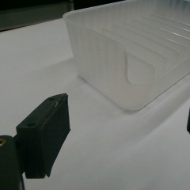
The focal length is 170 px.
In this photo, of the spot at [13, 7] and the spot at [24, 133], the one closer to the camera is the spot at [24, 133].
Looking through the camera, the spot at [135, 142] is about 18.9 centimetres away.
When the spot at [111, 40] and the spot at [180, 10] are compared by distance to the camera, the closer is the spot at [111, 40].
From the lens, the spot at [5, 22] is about 157.6 centimetres away.
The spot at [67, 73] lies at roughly 29.1 centimetres from the camera.
